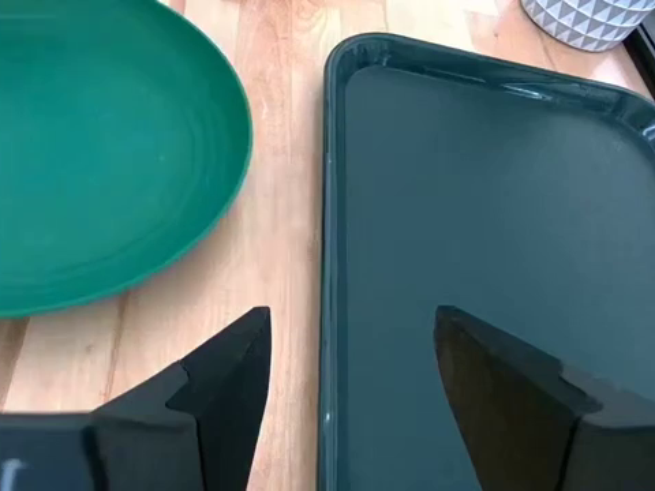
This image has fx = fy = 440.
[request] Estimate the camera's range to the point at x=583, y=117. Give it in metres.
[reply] 0.429
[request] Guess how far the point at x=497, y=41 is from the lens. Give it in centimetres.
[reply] 46.3
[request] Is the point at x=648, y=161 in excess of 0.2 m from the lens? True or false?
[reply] true
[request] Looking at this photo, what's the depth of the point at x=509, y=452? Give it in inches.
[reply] 2.9
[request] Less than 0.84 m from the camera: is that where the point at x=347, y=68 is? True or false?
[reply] true
